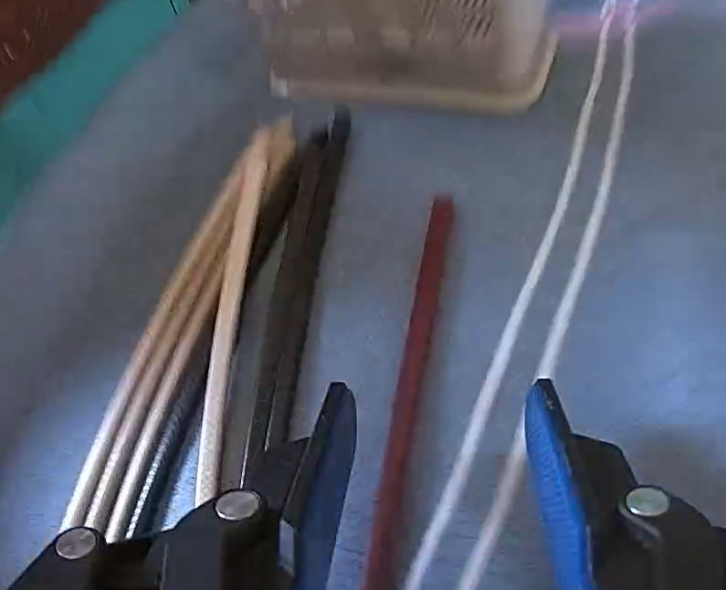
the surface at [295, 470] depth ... 98 mm
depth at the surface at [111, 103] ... 263 mm
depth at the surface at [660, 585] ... 58 mm
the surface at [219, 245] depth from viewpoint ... 211 mm
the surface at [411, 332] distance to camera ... 173 mm
